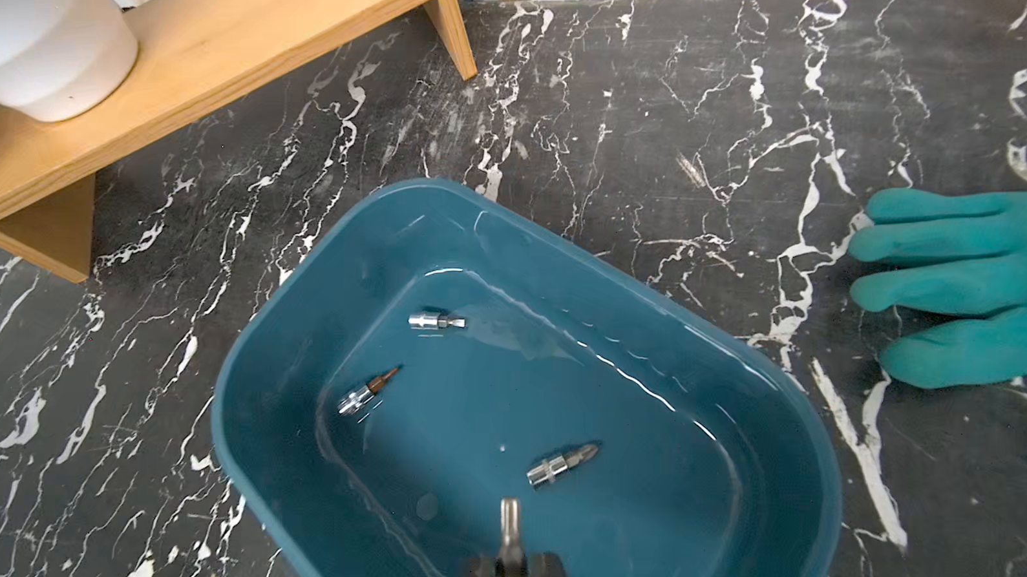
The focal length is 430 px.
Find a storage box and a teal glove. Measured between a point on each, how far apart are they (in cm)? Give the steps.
Storage box: at (272, 367), depth ≈ 23.0 cm
Teal glove: at (1018, 285), depth ≈ 19.6 cm
Offset in the image plane ≈ 35.8 cm
Depth offset = 23.0 - 19.6 = 3.4 cm
Straight-line distance = √(offset in the image plane² + depth offset²) = √(35.8² + 3.4²) = 36.0 cm
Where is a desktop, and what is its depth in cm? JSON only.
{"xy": [648, 104], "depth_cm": 30.5}
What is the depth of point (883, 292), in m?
0.199
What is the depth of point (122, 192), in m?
0.396
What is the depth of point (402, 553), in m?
0.217
